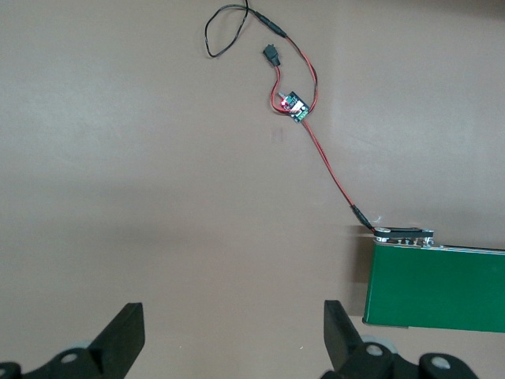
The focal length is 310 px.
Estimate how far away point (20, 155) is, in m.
0.573
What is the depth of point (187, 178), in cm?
58.6
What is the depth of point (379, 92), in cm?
57.3
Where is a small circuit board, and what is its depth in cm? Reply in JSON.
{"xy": [292, 103], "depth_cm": 56.3}
